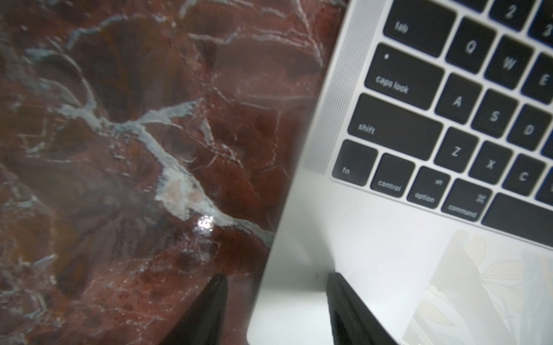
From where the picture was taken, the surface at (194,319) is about 6 centimetres away.
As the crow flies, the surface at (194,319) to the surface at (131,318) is 7 centimetres.
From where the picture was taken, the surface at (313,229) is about 9 centimetres away.
